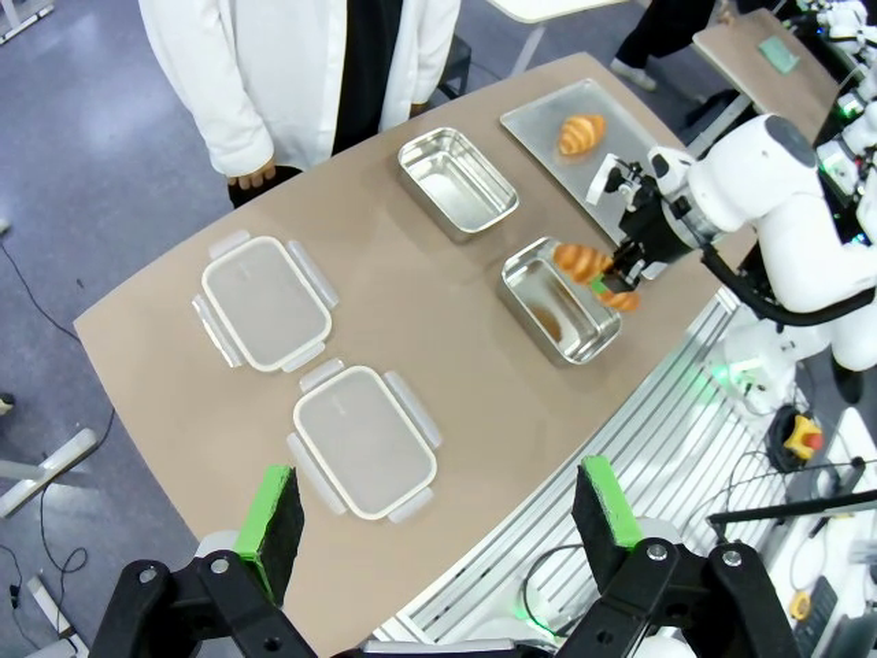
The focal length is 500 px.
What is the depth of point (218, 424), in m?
0.603
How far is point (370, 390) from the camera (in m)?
0.662
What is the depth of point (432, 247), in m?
0.754
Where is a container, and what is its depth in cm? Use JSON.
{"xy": [467, 198], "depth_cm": 79.7}
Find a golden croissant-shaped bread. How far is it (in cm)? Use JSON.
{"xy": [583, 130], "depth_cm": 85.8}
